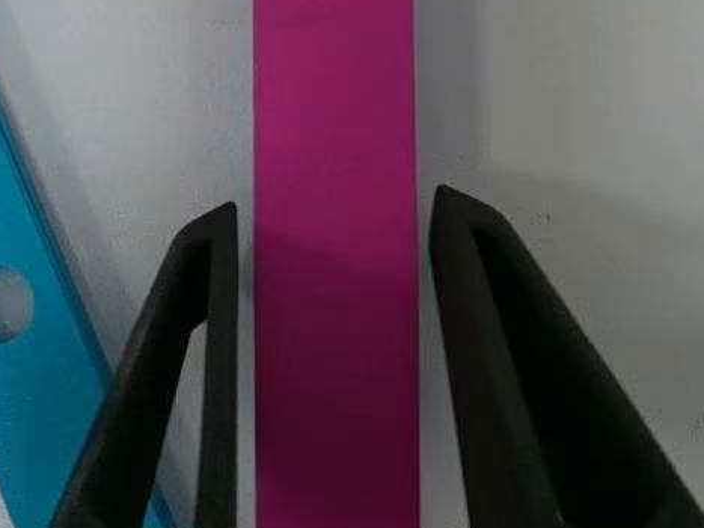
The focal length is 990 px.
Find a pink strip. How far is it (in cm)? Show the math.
Position in the image: (335, 213)
Endpoints: (255, 210), (416, 209)
Size in pixels = √((416 - 255)² + (210 - 209)²) = 161 px
Real size ≈ 1.9 cm
Distance from the camera = focal length × real size / size in pixels = 990 × 1.9 / 161 = 11.7 cm
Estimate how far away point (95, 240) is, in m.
0.132
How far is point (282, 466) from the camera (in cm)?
11.6
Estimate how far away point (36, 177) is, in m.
0.133
